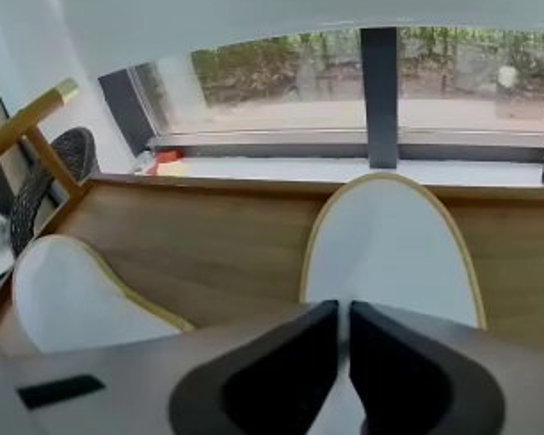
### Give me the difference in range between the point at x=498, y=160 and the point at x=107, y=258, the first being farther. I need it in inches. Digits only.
10.6

